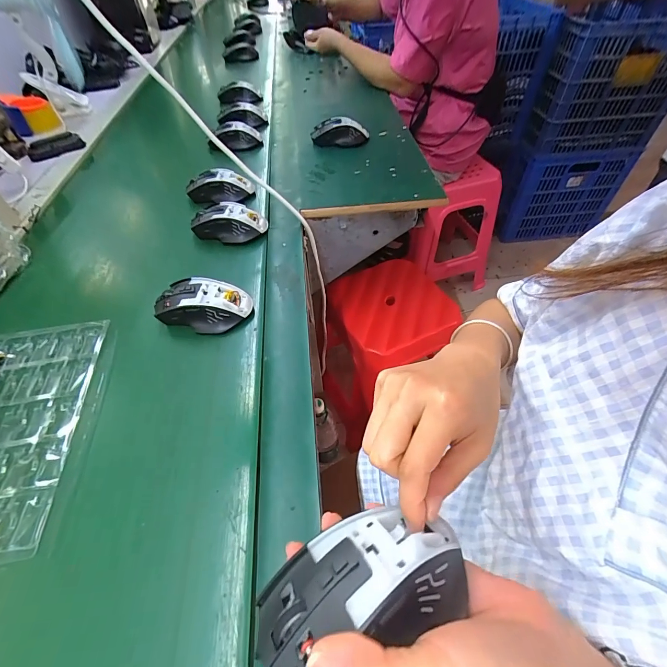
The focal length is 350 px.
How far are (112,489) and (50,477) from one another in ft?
0.186

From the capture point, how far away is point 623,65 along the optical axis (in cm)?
117.5

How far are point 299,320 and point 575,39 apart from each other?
4.796ft

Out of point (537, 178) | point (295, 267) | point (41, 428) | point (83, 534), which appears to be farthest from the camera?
point (537, 178)

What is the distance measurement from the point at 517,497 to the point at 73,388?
44.2 cm

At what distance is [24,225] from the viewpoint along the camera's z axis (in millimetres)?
589

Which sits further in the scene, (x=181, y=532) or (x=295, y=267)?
(x=295, y=267)

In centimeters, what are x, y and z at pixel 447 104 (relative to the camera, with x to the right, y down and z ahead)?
(31.3, -62.7, 96.1)

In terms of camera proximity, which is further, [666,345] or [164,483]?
[164,483]

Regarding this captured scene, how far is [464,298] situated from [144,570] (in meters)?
1.495

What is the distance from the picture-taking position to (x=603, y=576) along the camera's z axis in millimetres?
212

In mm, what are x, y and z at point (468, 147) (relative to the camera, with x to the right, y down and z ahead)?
(408, -561, 1058)

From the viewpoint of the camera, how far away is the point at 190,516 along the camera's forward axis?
317 millimetres

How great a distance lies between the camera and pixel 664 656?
0.167 m

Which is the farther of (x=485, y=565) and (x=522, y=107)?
(x=522, y=107)

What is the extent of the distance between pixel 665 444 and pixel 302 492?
249mm

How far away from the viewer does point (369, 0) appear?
3.573ft

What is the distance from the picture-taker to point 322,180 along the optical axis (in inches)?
25.32

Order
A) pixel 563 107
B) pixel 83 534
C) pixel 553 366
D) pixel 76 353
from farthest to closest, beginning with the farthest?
pixel 563 107, pixel 76 353, pixel 83 534, pixel 553 366

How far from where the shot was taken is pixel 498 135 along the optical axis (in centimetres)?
140.4

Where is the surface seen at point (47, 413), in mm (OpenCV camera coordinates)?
(-292, 82, 358)

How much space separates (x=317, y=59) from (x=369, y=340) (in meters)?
0.860

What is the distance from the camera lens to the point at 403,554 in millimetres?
175
